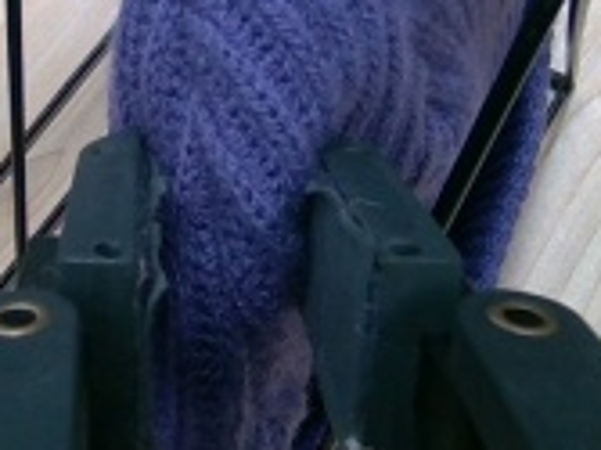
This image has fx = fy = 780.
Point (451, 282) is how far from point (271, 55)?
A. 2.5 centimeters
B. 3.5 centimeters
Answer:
B
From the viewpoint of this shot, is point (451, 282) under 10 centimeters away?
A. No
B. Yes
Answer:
B
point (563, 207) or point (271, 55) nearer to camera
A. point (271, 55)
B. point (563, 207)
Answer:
A
